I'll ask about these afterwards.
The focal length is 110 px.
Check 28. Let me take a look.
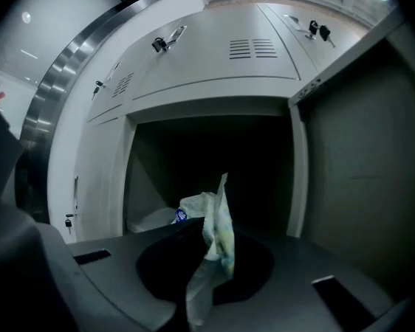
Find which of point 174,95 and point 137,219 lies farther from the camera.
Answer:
Point 137,219
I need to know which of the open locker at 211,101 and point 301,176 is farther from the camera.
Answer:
The open locker at 211,101
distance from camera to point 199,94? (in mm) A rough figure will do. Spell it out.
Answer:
One hundred twenty millimetres
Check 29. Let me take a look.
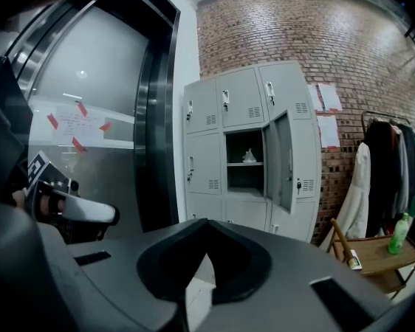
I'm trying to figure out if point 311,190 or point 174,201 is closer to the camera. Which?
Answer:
Point 311,190
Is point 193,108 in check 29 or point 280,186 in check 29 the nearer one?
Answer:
Point 280,186 in check 29
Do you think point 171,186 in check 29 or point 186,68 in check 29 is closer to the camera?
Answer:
Point 171,186 in check 29
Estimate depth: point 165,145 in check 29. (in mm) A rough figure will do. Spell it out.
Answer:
Seven hundred four millimetres
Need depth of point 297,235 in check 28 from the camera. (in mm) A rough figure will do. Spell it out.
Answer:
Sixty-nine millimetres
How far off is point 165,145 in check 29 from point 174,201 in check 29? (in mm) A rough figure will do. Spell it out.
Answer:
Three hundred ninety-seven millimetres
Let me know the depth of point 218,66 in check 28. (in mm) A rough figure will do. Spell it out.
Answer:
One hundred nineteen millimetres
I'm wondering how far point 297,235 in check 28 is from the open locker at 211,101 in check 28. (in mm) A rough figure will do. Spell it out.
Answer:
One hundred sixty millimetres
